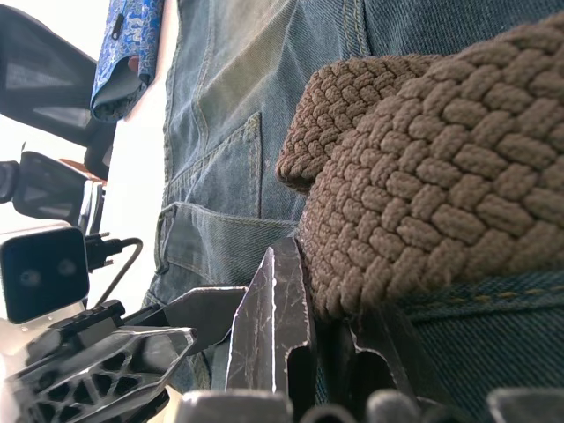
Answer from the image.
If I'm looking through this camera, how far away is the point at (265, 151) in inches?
~7.7 in.
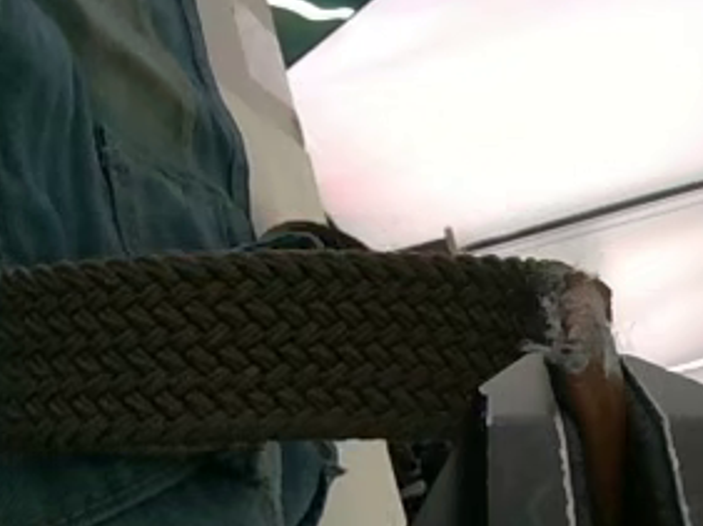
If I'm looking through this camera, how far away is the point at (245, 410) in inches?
~5.9 in.
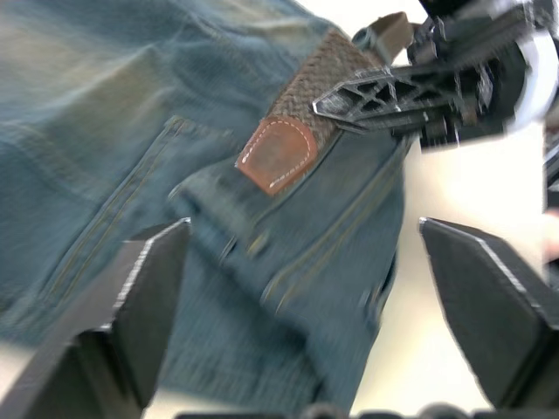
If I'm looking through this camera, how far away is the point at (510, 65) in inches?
~6.4 in.
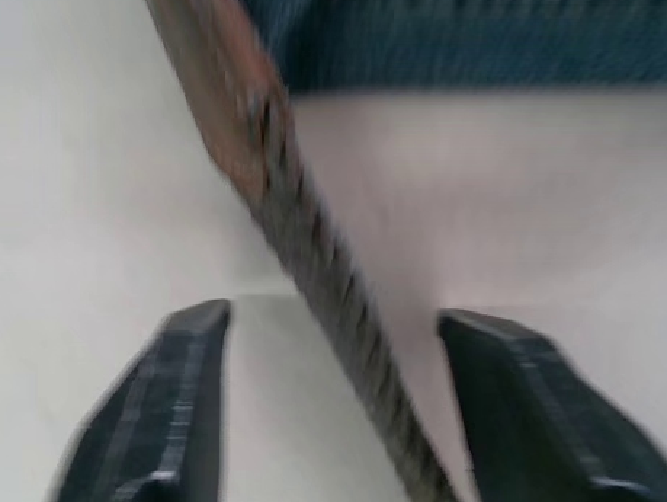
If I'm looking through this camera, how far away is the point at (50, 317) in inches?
~4.4 in.
